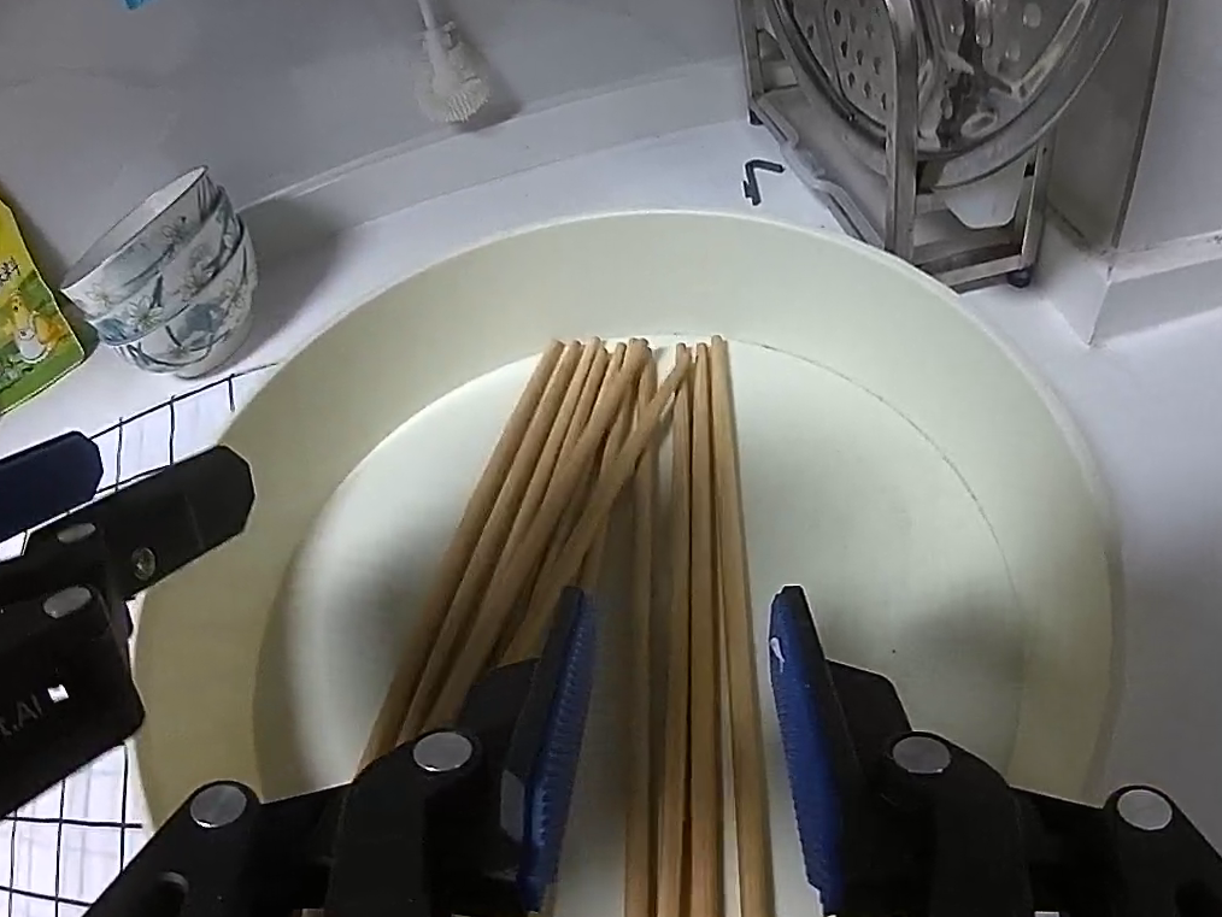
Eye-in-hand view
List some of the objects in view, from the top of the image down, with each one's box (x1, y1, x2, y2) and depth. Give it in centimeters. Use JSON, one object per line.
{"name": "patterned ceramic bowl", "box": [60, 170, 241, 346], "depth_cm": 31.4}
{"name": "patterned ceramic bowl", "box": [121, 217, 258, 377], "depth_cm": 35.8}
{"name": "wooden chopstick", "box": [362, 341, 580, 768], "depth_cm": 29.7}
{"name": "wooden chopstick", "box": [433, 341, 656, 724], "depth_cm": 23.7}

